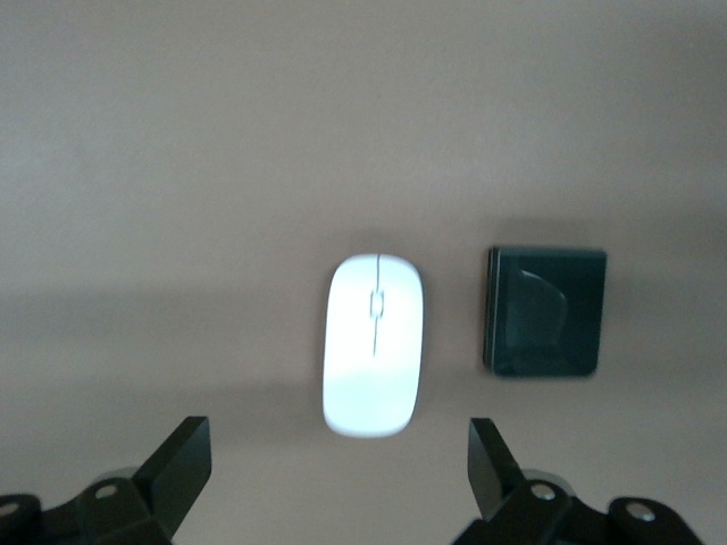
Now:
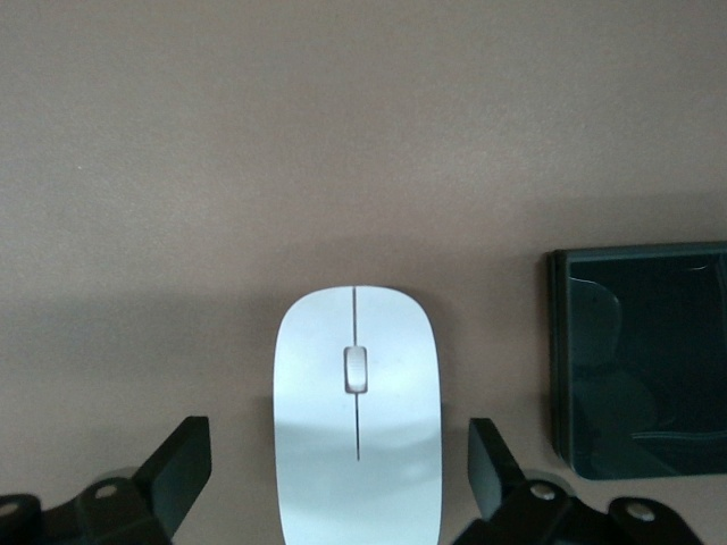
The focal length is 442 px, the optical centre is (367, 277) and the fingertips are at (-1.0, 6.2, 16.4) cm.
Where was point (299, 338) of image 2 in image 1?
[343, 285]
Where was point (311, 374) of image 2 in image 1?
[349, 309]
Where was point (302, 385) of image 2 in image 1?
[345, 312]
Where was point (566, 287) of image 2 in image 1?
[497, 270]
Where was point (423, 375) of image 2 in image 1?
[414, 319]
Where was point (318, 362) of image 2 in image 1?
[354, 302]
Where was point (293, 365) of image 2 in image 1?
[340, 300]
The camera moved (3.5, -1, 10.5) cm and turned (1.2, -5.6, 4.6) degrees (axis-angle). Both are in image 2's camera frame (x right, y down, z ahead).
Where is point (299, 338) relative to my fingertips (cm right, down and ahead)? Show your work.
In image 1: (343, 285)
Lens distortion: small
Corrected for the turn = (343, 285) rotated by (-1.2, 5.6, -4.6) degrees = (387, 294)
Parallax in x = 387 − 299 = 88 px
Pixels from centre = 387 − 367 = 20 px
Depth = (focal length × move right − pixels from centre × move ahead) ÷ parallax = (442 × 3.5 − 20 × 10.5) ÷ 88 = (1547 − 210) ÷ 88 = 1337 ÷ 88 = 15.2 cm
Right of the camera = (x − centre x) × depth ÷ focal length = (299 − 367) × 15.2 ÷ 442 = -2.3 cm
Down from the camera = (y − centre y) × depth ÷ focal length = (338 − 277) × 15.2 ÷ 442 = 2.1 cm
Offset = (right, down, depth) − fingertips = (-2.3, 2.1, 15.2) − (-1.0, 6.2, 16.4) = (-1.3, -4.1, -1.2) cm
Between the fingers? no
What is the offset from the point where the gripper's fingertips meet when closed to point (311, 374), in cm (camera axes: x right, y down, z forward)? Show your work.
In image 1: (349, 309)
Lens distortion: small
Corrected for the turn = (349, 309) rotated by (-1.2, 5.6, -4.6) degrees = (395, 318)
Parallax in x = 395 − 311 = 84 px
Pixels from centre = 395 − 367 = 28 px
Depth = (focal length × move right − pixels from centre × move ahead) ÷ parallax = (442 × 3.5 − 28 × 10.5) ÷ 84 = (1547 − 294) ÷ 84 = 1253 ÷ 84 = 14.9 cm
Right of the camera = (x − centre x) × depth ÷ focal length = (311 − 367) × 14.9 ÷ 442 = -1.9 cm
Down from the camera = (y − centre y) × depth ÷ focal length = (374 − 277) × 14.9 ÷ 442 = 3.3 cm
Offset = (right, down, depth) − fingertips = (-1.9, 3.3, 14.9) − (-1.0, 6.2, 16.4) = (-0.9, -2.9, -1.5) cm
Between the fingers? no
